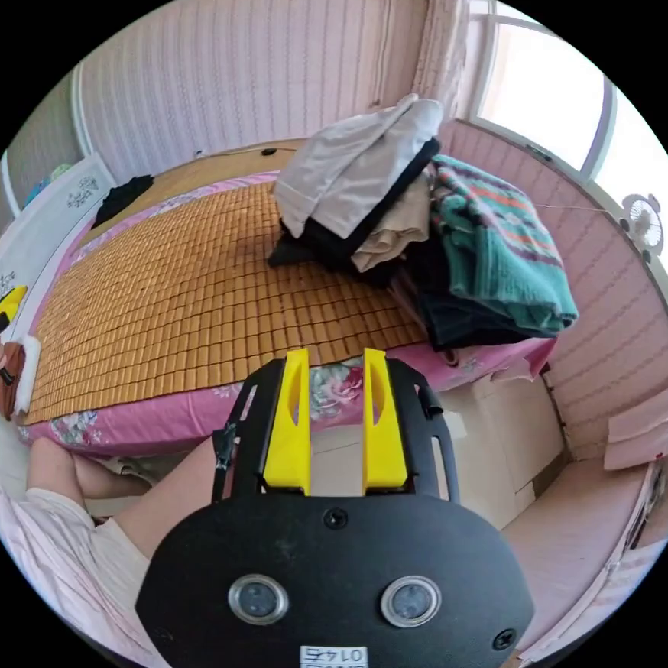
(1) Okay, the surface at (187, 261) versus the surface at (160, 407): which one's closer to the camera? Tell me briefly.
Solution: The surface at (160, 407) is nearer.
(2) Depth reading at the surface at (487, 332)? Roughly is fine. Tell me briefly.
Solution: 337 mm.
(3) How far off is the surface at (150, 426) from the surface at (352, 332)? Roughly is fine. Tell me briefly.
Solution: My estimate is 456 mm.
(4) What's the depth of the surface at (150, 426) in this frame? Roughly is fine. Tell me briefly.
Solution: It's roughly 309 mm from the lens.
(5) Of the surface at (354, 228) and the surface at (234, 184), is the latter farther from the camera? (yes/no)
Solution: yes
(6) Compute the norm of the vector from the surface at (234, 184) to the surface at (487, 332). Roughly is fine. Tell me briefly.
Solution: Around 1159 mm, point to point.
